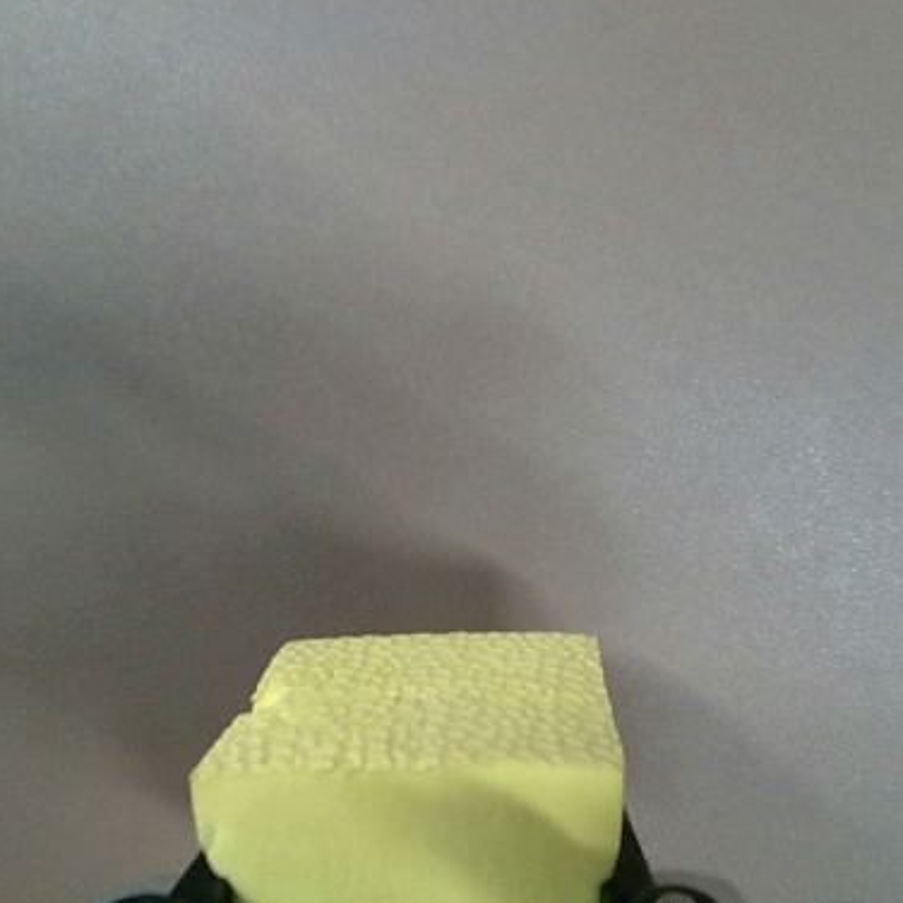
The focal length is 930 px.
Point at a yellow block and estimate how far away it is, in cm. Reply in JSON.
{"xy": [409, 805], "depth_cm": 11.5}
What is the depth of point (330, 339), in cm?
20.6
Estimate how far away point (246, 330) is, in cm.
20.7
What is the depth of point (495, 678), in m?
0.142
